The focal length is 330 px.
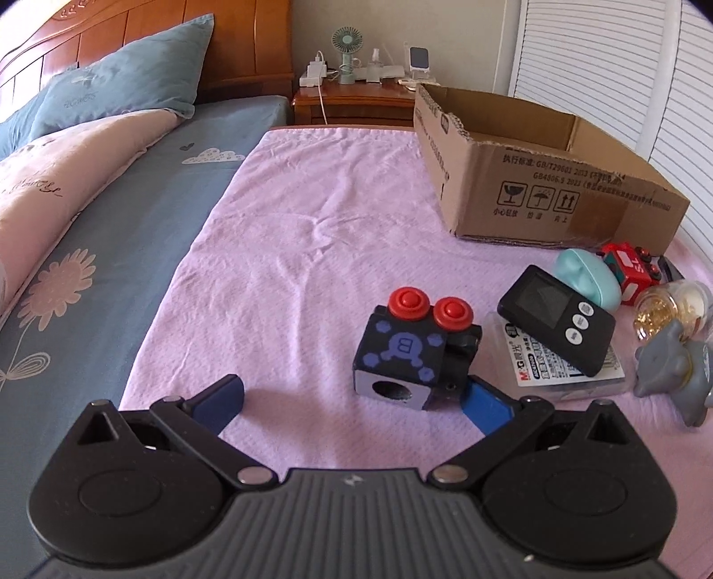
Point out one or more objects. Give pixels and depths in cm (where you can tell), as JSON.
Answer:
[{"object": "open cardboard box", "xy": [548, 186], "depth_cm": 19.0}, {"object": "clear case", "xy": [565, 369]}, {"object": "black cube toy", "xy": [411, 354], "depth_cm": 12.6}, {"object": "red toy car", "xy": [631, 267], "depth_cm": 17.9}, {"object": "mint pod", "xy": [587, 278], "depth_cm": 17.9}, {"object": "black timer", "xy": [557, 319], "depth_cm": 15.5}]

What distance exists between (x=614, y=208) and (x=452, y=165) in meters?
0.14

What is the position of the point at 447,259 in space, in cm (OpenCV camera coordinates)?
(6.1, -2.6, 20.9)

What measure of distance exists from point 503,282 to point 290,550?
0.658ft

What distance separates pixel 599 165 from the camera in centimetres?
31.9

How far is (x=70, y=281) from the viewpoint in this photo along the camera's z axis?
1.020 feet

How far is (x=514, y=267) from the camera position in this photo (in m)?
0.21

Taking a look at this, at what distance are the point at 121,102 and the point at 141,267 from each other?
27.32 inches

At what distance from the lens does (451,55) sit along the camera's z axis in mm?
979

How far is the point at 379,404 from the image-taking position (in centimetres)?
14.6

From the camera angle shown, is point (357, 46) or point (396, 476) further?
point (357, 46)

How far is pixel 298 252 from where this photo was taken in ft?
0.71

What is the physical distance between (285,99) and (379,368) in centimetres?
96.9

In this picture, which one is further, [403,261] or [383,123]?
[383,123]

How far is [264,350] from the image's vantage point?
16.5 cm

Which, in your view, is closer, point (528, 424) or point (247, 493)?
point (247, 493)

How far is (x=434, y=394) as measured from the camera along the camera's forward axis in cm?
13.3

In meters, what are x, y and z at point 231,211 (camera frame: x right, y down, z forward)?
(-0.099, -0.072, 0.253)
